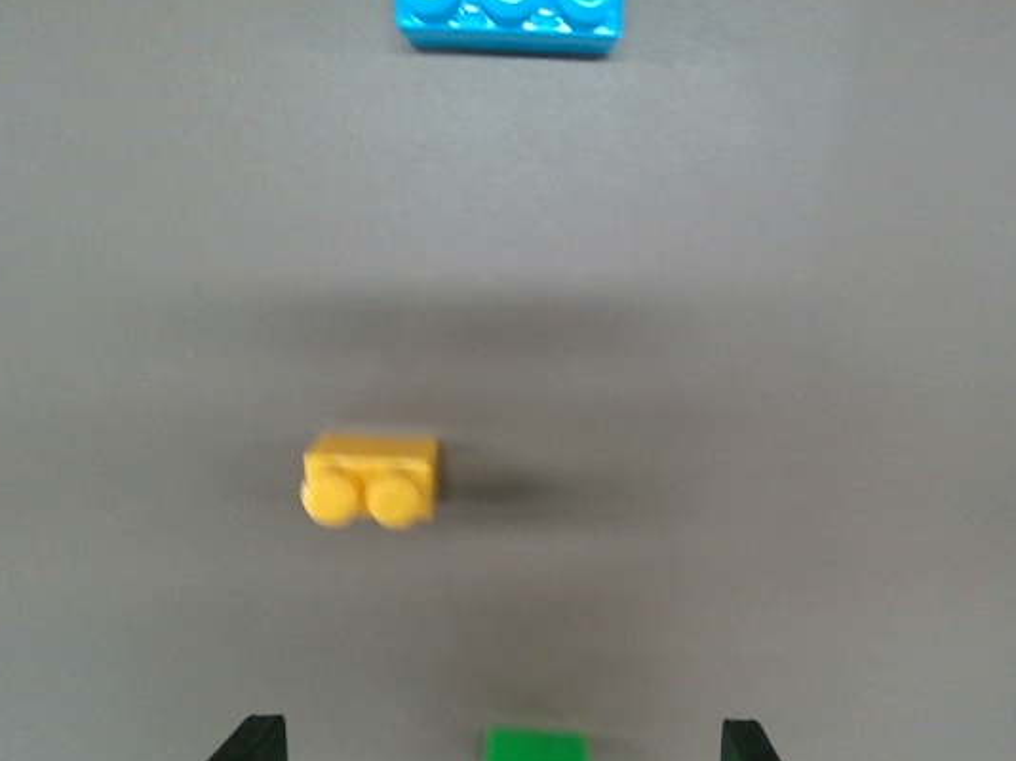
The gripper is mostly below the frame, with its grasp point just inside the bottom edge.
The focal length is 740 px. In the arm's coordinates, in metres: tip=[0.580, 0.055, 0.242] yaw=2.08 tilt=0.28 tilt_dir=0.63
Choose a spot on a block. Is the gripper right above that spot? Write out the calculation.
Block: at (482, 21)
Going straight down, the gripper lands at: (517, 405)
Error right in the image ~ -0.009 m
Error up in the image ~ 0.179 m
Image right, in the arm's axes = (cos(yaw), sin(yaw)) = (cos(2.08), sin(2.08)) = (-0.487, 0.873)
Image up, in the arm's axes = (-sin(yaw), cos(yaw)) = (-0.873, -0.487)
Move = error right * image right + error up * image up = -0.009 * (-0.487, 0.873) + 0.179 * (-0.873, -0.487) = (-0.152, -0.095) m
New position = tip + move = (0.580, 0.055) + (-0.152, -0.095) = (0.428, -0.040) m
Distance to move = sqrt((-0.152)**2 + (-0.095)**2) = 0.179 m
Lined up (within 0.02 m)? 0.179 >= 0.02, so no
